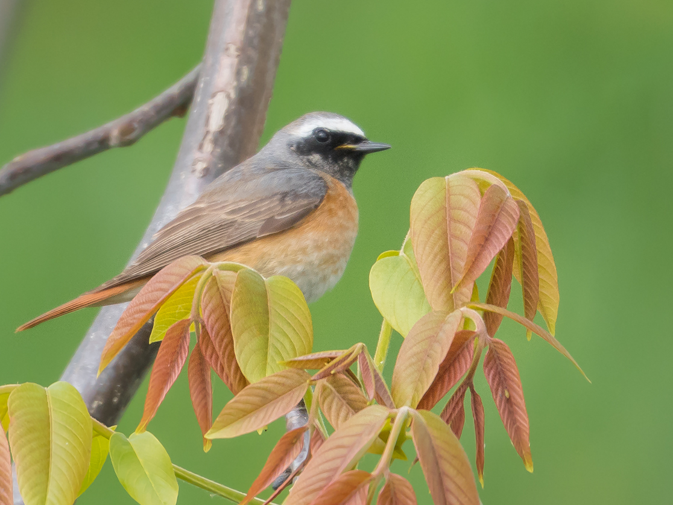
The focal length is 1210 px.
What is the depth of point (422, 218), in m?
0.284
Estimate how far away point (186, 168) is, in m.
0.446
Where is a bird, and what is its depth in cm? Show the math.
Location: (263, 215)
Opposite edges: (19, 329), (388, 147)
Span in pixels = sqrt((388 - 19)^2 + (329 - 147)^2) = 411 px
True span ≈ 14.6 cm
Depth = focal length * true span / span in pixels = 1210 * 14.6 / 411 = 43.0 cm
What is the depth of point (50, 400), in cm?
27.4
